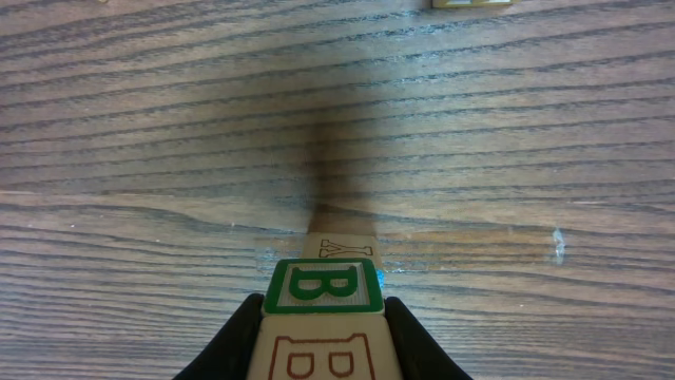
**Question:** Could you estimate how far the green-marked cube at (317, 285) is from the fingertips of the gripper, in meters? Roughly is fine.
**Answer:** 0.01 m, roughly.

